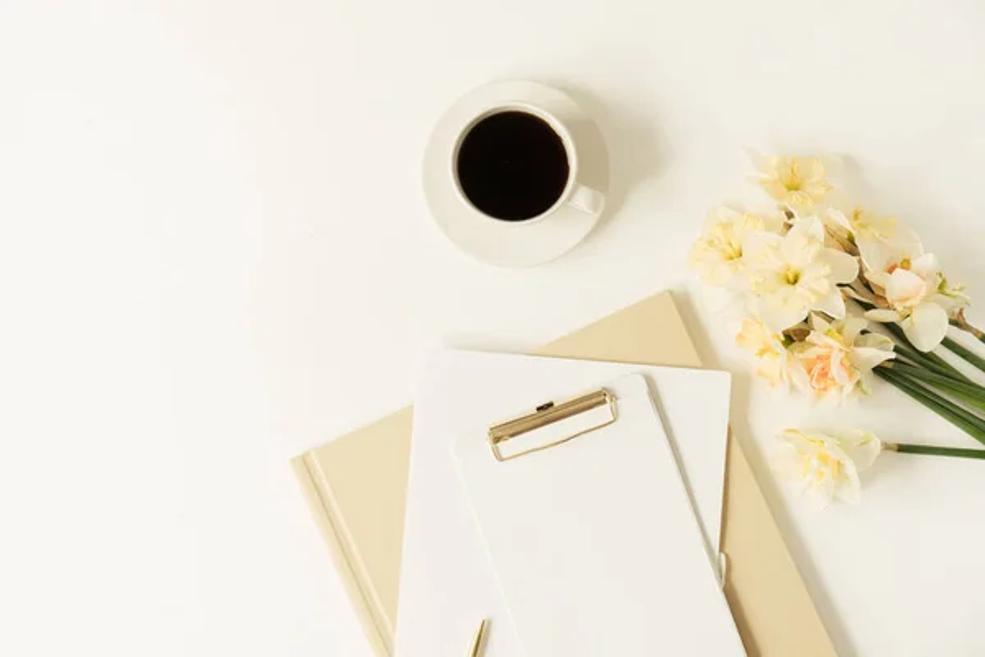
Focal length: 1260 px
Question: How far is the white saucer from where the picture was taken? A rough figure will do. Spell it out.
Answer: Thirty-seven inches.

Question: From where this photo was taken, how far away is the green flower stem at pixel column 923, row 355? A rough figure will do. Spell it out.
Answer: Thirty-six inches.

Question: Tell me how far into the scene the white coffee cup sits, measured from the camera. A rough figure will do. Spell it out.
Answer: Thirty-five inches.

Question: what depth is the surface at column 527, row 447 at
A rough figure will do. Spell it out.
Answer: Thirty-eight inches.

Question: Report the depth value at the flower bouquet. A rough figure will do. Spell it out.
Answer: Thirty-four inches.

